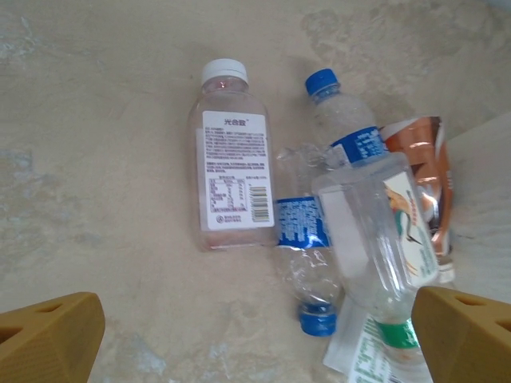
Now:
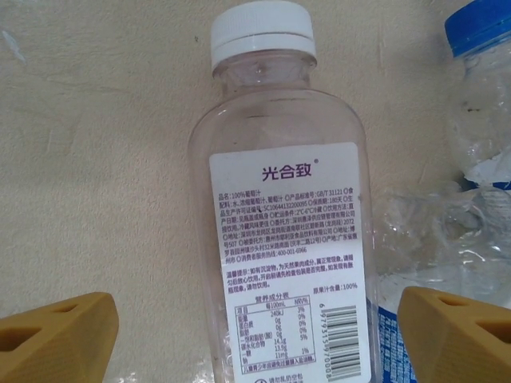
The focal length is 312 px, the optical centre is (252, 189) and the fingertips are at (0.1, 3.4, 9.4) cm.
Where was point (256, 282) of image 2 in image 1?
[219, 169]
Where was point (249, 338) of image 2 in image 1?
[215, 195]
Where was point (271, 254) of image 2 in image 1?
[226, 158]
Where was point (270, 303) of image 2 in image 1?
[225, 180]
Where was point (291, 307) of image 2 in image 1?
[235, 183]
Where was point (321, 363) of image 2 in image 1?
[249, 212]
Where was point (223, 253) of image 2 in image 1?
[205, 153]
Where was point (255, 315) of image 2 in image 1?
[218, 184]
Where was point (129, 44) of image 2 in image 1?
[158, 74]
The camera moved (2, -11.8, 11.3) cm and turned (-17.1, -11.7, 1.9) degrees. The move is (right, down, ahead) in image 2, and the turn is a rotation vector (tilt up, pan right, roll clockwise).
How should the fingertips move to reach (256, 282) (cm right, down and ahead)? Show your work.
Match in image 1: (219, 169)
Lens distortion: small
Corrected for the turn = (219, 169) rotated by (17.1, 11.7, -1.9) degrees = (281, 71)
Shift in y = 71 - 282 = -211 px
Pixels from centre = 71 - 189 = -118 px
Depth = (focal length × move down - pixels from centre × move ahead) / shift = (312 × (-11.8) - (-118) × 11.3) / (-211) = (-3681.6 - (-1333.4)) / (-211) = -2348.2 / (-211) = 11.1 cm
Right of the camera = (x - centre x) × depth / focal length = (256 - 252) × 11.1 / 312 = 0.1 cm
Down from the camera = (y - centre y) × depth / focal length = (282 - 189) × 11.1 / 312 = 3.3 cm
From the fingertips = (right, down, depth) - fingertips = (0.1, 3.3, 11.1) - (0.1, 3.4, 9.4) = (0.0, -0.1, 1.7) cm
Would the fingertips close on that exact spot? no
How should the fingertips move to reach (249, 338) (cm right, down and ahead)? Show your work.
Match in image 1: (215, 195)
Lens distortion: small
Corrected for the turn = (215, 195) rotated by (17.1, 11.7, -1.9) degrees = (278, 100)
Shift in y = 100 - 338 = -238 px
Pixels from centre = 100 - 189 = -89 px
Depth = (focal length × move down - pixels from centre × move ahead) / shift = (312 × (-11.8) - (-89) × 11.3) / (-238) = (-3681.6 - (-1005.7)) / (-238) = -2675.9 / (-238) = 11.2 cm
Right of the camera = (x - centre x) × depth / focal length = (249 - 252) × 11.2 / 312 = -0.1 cm
Down from the camera = (y - centre y) × depth / focal length = (338 - 189) × 11.2 / 312 = 5.3 cm
From the fingertips = (right, down, depth) - fingertips = (-0.1, 5.3, 11.2) - (0.1, 3.4, 9.4) = (-0.2, 1.9, 1.8) cm
Would the fingertips close on that exact spot? no
